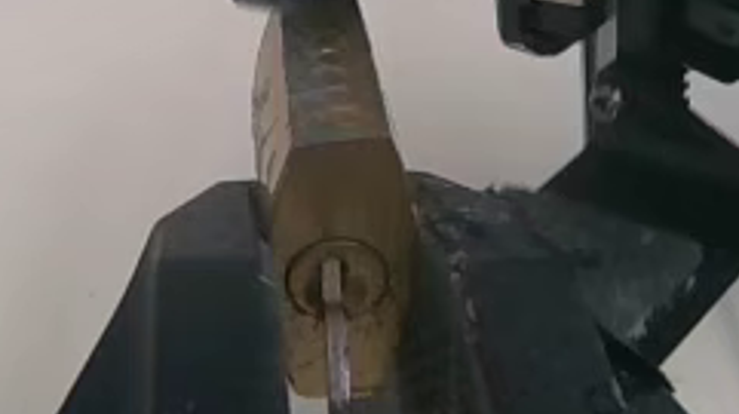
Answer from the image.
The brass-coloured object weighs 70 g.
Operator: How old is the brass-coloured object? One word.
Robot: Unknown
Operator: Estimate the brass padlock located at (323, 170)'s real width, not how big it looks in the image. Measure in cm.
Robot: ~1.0 centimetres
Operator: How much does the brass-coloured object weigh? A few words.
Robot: It weighs 70 g.
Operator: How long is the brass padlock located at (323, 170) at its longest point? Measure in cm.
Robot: ~3.3 centimetres
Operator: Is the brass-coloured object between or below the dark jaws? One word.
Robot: Between
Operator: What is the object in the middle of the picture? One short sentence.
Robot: It is a brass padlock.
